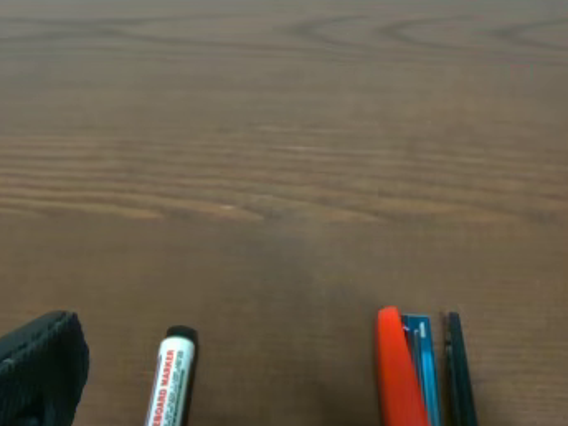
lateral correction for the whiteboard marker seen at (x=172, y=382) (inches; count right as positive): -2.7
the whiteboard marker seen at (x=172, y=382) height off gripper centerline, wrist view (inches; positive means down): +4.7
